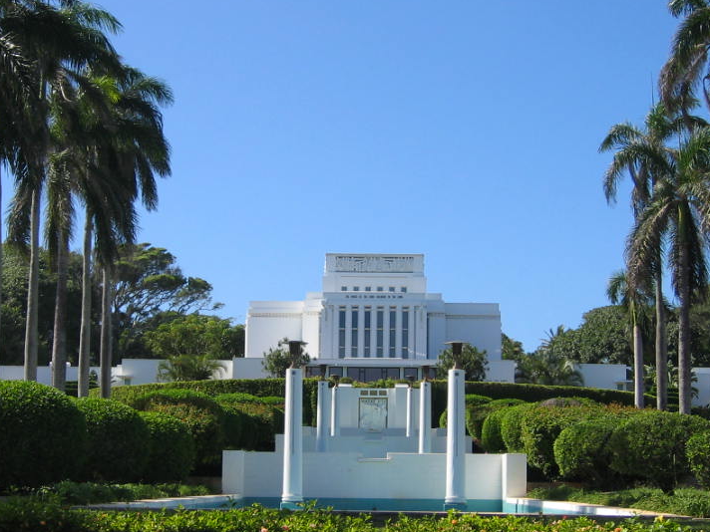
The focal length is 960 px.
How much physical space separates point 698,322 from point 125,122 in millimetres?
40867

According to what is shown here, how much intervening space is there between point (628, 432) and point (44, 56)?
613 inches

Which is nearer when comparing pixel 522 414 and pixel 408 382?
pixel 522 414

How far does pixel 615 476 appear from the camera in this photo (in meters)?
19.6

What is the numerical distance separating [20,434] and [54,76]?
13.3 metres

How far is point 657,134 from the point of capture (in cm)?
3179

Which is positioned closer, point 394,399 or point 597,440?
point 597,440

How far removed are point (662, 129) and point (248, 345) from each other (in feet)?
112

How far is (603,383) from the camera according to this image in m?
53.7

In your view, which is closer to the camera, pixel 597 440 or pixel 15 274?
pixel 597 440

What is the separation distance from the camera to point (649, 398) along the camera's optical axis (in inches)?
1790

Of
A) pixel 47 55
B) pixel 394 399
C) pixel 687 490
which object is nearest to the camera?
pixel 687 490

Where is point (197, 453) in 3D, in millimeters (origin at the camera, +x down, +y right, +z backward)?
(4346, -3631, -22005)

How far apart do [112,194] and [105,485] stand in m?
12.7

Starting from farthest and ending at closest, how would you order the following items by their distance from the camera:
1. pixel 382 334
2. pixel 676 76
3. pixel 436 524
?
1. pixel 382 334
2. pixel 676 76
3. pixel 436 524

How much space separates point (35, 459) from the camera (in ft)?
43.6

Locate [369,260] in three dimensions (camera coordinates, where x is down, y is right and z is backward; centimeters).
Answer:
(-33, 90, -6040)

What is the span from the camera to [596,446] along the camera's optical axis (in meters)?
18.6

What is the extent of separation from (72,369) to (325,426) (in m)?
28.7

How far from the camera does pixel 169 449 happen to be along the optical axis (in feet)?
61.5

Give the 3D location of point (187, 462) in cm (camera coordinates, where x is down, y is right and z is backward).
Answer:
(404, -343, -1951)

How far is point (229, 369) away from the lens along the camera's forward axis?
52903mm

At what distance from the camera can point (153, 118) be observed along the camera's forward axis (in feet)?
95.3
